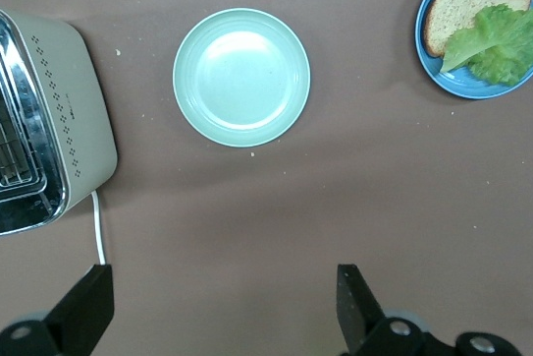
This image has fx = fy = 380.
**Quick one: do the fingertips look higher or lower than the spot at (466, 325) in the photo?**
Higher

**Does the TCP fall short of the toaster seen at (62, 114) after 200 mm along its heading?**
Yes

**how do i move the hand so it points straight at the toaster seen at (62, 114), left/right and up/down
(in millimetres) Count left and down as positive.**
[207, -54]

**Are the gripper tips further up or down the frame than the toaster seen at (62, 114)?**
Down

